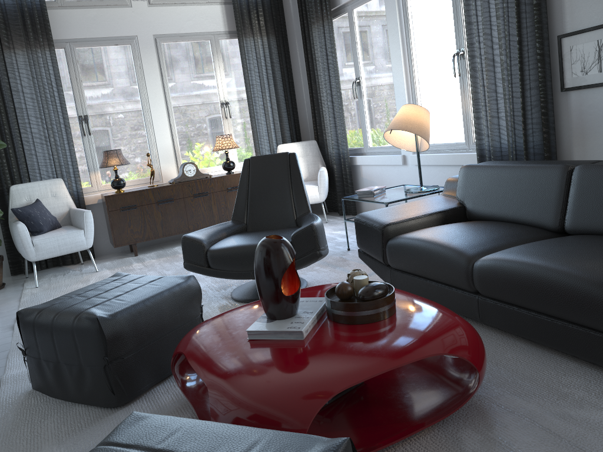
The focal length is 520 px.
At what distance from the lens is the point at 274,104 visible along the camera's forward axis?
18.7ft

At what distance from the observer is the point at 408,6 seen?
4.26 m

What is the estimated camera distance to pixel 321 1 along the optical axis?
520cm

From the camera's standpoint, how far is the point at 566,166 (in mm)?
2418

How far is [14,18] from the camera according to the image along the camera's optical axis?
15.0 ft

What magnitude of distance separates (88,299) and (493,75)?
276cm

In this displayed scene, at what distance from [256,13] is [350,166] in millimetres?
1949

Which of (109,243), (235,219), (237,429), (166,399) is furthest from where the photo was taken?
(109,243)

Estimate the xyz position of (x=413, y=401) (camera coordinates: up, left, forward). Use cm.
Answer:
(-65, -37, 173)

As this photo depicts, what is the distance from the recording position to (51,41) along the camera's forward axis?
472 cm

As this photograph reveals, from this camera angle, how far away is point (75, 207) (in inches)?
189

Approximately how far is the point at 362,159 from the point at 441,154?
117 cm

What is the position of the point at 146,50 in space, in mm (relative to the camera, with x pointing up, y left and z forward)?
(1541, 1550, 5212)

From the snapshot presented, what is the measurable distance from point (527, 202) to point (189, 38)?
157 inches

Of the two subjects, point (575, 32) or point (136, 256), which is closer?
point (575, 32)

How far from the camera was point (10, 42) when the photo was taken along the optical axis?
461 cm

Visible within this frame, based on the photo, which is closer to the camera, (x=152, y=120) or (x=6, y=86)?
(x=6, y=86)

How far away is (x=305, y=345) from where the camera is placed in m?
1.60

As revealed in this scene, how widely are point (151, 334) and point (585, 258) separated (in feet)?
5.48

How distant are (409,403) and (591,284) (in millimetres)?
706

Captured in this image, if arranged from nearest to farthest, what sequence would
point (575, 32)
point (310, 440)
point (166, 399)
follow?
point (310, 440) < point (166, 399) < point (575, 32)

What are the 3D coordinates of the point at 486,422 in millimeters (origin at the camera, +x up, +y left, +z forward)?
(-652, -554, 1562)

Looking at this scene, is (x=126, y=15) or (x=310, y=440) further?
(x=126, y=15)
